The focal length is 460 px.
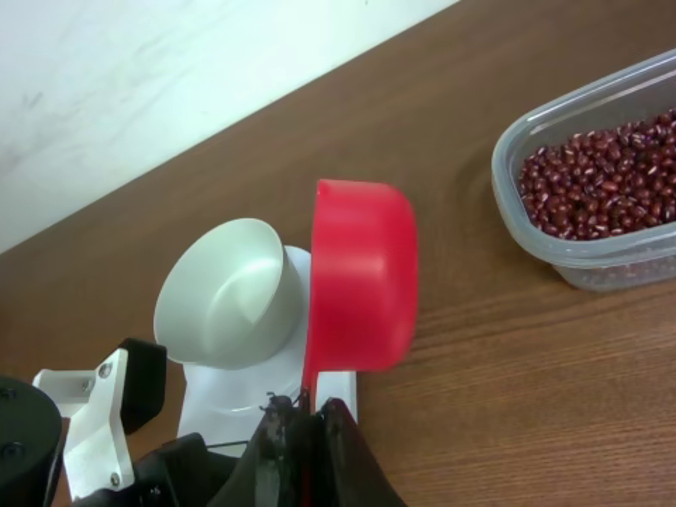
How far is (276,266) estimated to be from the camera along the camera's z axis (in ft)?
1.224

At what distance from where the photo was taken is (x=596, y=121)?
286mm

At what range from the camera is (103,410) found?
22.5cm

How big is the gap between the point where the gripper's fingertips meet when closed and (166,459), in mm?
143

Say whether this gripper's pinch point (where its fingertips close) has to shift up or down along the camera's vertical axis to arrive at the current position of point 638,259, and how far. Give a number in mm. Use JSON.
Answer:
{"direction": "up", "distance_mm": 32}

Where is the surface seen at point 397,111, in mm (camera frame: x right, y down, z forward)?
(62, -148, 480)

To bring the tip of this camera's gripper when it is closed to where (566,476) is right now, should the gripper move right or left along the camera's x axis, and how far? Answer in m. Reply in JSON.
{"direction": "right", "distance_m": 0.125}

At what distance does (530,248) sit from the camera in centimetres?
24.8

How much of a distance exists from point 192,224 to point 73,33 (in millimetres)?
274

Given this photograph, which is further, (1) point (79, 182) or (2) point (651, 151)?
(1) point (79, 182)

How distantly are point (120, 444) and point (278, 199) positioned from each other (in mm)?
322

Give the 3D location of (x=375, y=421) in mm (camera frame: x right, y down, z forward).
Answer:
(25, 113, 309)

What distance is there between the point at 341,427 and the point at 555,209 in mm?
236

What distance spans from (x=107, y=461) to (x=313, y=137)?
402mm

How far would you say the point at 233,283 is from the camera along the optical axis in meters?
0.388

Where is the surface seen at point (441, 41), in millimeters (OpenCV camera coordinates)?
(115, -236, 511)

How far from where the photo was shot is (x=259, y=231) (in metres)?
0.352

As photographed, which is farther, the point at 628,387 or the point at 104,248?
the point at 104,248

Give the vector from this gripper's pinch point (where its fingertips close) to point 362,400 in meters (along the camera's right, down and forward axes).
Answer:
(0.022, 0.069, 0.228)

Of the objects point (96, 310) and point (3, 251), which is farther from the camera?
point (3, 251)

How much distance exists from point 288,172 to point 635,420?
389mm

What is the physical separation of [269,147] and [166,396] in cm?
31.3

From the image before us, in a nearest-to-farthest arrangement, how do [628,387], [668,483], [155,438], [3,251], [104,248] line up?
[668,483]
[628,387]
[155,438]
[104,248]
[3,251]

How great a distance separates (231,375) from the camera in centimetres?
33.9

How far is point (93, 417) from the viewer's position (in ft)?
0.749

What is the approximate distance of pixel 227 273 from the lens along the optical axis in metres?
0.387

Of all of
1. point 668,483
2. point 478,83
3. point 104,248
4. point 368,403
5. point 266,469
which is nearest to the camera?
point 266,469
